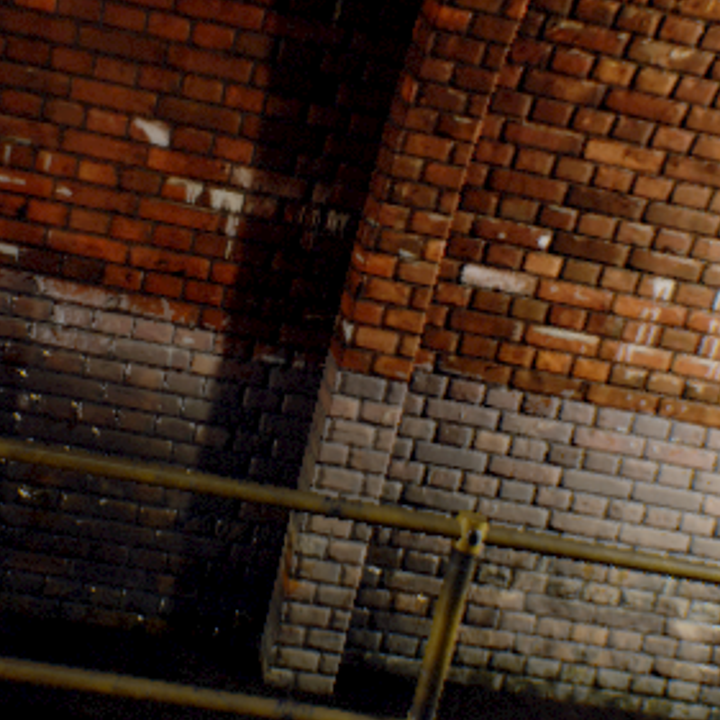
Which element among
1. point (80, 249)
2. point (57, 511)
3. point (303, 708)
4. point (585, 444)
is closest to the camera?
point (303, 708)

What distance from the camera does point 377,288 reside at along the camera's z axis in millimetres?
2972

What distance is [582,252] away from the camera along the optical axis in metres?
3.31

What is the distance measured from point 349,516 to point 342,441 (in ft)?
4.06

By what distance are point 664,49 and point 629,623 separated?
7.67 ft

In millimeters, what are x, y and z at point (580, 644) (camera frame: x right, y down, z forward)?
(887, 1176, 3792)

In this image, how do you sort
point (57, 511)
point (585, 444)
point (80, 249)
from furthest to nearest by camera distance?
point (585, 444)
point (57, 511)
point (80, 249)

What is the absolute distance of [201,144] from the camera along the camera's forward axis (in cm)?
289

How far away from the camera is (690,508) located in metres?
3.73

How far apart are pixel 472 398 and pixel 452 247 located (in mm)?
621

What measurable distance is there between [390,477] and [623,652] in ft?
4.26

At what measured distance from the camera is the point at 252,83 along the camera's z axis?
2834 mm

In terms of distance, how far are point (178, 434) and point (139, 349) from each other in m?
0.37

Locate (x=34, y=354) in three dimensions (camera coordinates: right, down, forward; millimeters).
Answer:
(-1253, -20, 2999)

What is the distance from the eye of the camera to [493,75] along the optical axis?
8.98 ft

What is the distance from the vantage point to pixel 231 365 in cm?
317

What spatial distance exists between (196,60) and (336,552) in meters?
1.90

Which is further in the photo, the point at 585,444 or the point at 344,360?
the point at 585,444

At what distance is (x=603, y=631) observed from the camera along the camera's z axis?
3.80 meters

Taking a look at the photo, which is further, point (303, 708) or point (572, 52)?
point (572, 52)

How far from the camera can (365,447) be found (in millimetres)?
3135

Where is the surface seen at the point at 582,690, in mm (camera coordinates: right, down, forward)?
(904, 1382, 3848)

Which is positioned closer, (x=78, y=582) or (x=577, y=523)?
(x=78, y=582)
